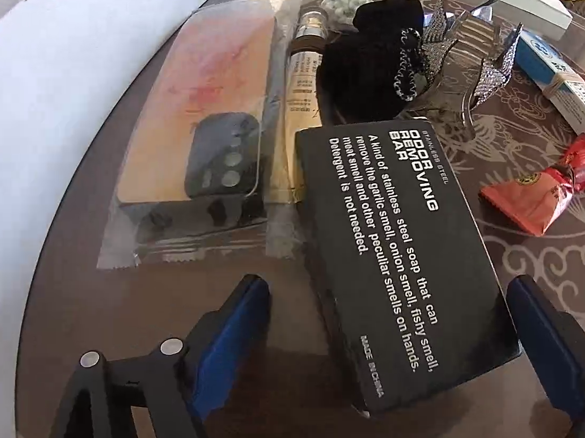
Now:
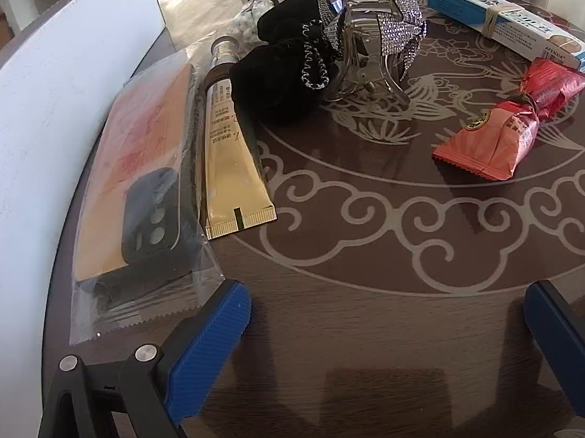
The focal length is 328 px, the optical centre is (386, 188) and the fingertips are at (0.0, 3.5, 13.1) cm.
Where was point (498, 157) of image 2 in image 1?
[536, 215]
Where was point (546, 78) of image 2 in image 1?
out of view
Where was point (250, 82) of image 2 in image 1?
[342, 69]
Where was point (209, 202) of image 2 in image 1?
[281, 166]
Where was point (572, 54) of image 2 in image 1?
out of view
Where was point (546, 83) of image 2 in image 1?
out of view
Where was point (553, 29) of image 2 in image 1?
out of view
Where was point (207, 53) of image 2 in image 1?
[292, 14]
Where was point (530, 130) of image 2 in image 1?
[566, 200]
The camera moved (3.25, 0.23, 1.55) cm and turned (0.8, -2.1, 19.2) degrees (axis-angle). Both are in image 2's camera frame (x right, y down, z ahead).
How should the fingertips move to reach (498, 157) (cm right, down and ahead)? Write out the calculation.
Same point in image 1: (536, 215)
Lens distortion: too large to triangulate
Depth by eye ≈ 13.8 cm
Right of the camera ≈ 4.9 cm
Down from the camera ≈ -1.4 cm
Offset = (right, down, depth) - fingertips = (4.9, -1.4, 13.8) - (0.0, 3.5, 13.1) = (4.9, -4.9, 0.7) cm
Between the fingers? no
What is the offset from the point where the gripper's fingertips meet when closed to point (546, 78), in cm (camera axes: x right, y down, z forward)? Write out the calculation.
Same point in image 1: out of view, so can't triangulate
Depth by eye ≈ 16.9 cm
Right of the camera ≈ 9.4 cm
Down from the camera ≈ -6.5 cm
Offset = (right, down, depth) - fingertips = (9.4, -6.5, 16.9) - (0.0, 3.5, 13.1) = (9.4, -10.0, 3.8) cm
Between the fingers? no
